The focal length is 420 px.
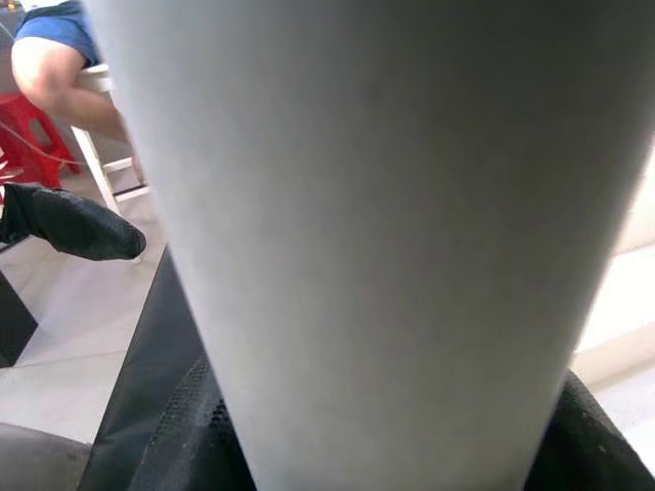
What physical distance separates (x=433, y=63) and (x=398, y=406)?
43 mm

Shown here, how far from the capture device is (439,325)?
2.02 inches

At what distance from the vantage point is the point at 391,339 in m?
0.052

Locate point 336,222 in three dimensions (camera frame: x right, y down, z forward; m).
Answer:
(0.001, -0.002, 0.047)

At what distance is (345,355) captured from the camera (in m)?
0.054

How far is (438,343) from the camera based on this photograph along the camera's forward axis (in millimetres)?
52

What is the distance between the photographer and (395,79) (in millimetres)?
41

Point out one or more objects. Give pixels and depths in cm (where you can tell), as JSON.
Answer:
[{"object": "red stool", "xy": [26, 133]}, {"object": "gripped leg", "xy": [388, 246], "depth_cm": 4.7}]

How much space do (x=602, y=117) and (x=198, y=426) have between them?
66 mm

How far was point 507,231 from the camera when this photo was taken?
47 mm

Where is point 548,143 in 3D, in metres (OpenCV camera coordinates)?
(0.023, -0.010, 0.044)

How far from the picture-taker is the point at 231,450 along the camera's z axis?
63mm

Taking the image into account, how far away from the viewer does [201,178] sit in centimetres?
4.8

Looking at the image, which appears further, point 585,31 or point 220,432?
point 220,432

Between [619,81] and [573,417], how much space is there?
1.96 inches

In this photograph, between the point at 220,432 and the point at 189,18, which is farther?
the point at 220,432

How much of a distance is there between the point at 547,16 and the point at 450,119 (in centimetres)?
1.2
